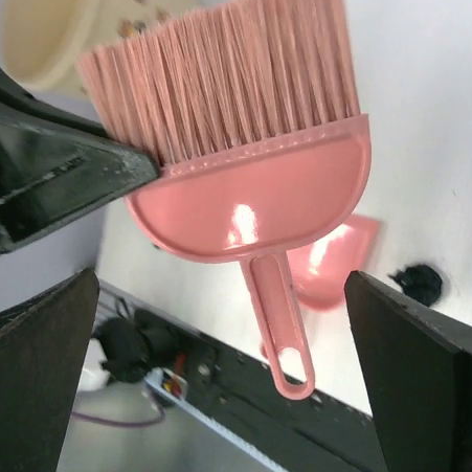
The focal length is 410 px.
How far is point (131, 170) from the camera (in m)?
0.191
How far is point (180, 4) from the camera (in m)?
0.575
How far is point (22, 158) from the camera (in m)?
0.191
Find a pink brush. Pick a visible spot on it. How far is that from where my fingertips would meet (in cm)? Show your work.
Where the fingertips would meet: at (223, 280), depth ≈ 14.9 cm
Pink brush: at (237, 92), depth ≈ 17.8 cm
Forward = object depth - fingertip depth = 17.8 - 14.9 = 2.9 cm
Right of the fingertips ≈ 0.5 cm
Down from the fingertips ≈ -7.7 cm
Total distance = √(forward² + right² + down²) = √(2.9² + 0.5² + (-7.7)²) = 8.2 cm
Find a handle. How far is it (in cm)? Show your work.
Position in the image: (267, 273)
Edges: (262, 256), (303, 398)
Apparent size = √((303 - 262)² + (398 - 256)²) = 148 px
True size ≈ 7.7 cm
Depth = focal length · true size / apparent size = 410 · 7.7 / 148 = 21.3 cm
